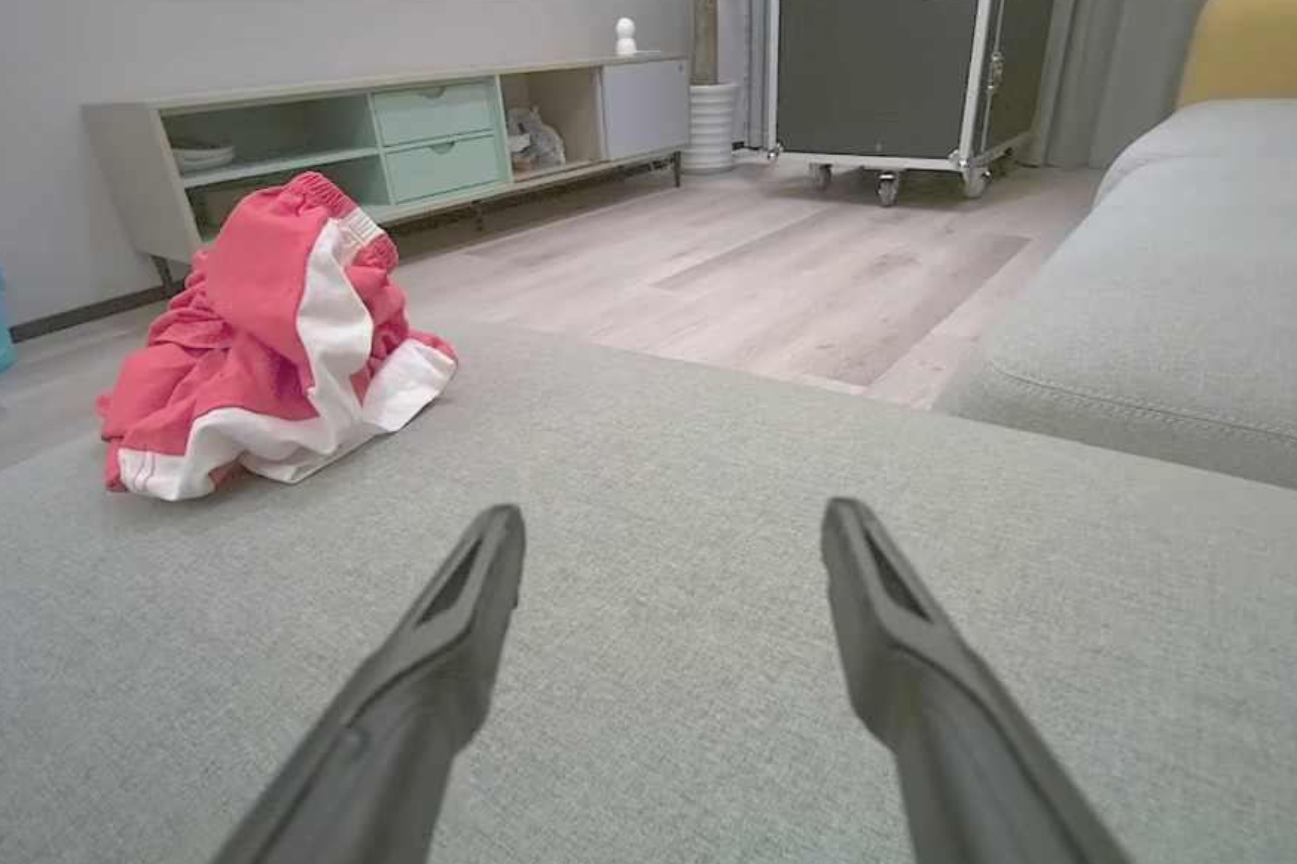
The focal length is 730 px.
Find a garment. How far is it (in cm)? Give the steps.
Location: (266, 362)
Edge pixels: (102, 437), (394, 273)
Size in pixels = √((394 − 102)² + (437 − 273)²) = 335 px
True size ≈ 16.8 cm
Depth = focal length × true size ÷ size in pixels = 730 × 16.8 ÷ 335 = 36.6 cm
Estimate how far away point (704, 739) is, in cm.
21.2
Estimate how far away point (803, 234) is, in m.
2.241
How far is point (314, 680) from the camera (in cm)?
24.7
